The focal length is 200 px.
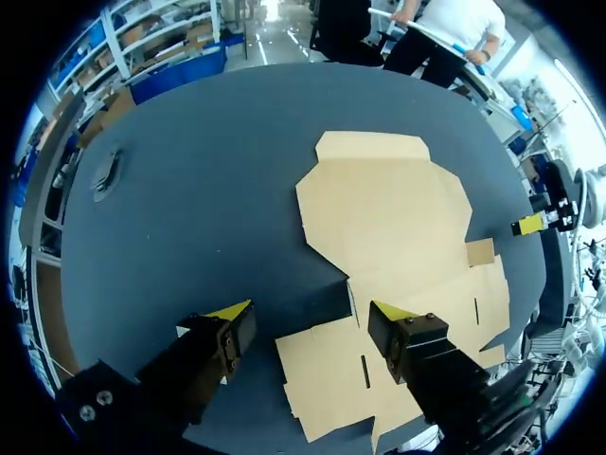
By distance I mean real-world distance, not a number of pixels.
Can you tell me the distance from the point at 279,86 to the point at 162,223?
0.284 m

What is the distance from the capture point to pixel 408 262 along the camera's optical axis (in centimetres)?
21.3

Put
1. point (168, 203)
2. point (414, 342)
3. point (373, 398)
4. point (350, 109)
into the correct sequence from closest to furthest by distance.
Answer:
point (414, 342), point (373, 398), point (168, 203), point (350, 109)

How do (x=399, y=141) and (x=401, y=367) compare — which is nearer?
(x=401, y=367)

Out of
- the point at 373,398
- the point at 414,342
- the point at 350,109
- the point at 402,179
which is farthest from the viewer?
the point at 350,109

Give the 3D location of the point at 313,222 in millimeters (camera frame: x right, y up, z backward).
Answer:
(2, 13, -208)

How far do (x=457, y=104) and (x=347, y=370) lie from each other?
69.1 centimetres

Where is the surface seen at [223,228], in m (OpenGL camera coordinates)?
(-0.093, 0.006, -0.196)

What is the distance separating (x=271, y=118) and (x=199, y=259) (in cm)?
21.1

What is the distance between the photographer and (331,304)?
0.622ft

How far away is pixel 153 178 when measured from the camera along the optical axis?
0.656ft

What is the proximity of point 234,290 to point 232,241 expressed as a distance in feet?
0.165

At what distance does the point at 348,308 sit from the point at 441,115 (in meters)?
0.458

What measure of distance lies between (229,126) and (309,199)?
16.3 centimetres

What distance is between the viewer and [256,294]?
0.183 m

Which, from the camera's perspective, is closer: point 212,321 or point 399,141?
point 212,321

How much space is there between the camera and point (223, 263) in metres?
0.186

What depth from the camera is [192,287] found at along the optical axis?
17.4cm

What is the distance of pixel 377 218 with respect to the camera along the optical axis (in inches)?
8.74

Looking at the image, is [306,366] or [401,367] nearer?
[401,367]

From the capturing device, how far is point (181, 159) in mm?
212

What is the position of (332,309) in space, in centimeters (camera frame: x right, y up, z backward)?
(2.1, -7.5, -18.8)

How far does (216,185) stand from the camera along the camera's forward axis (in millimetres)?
208
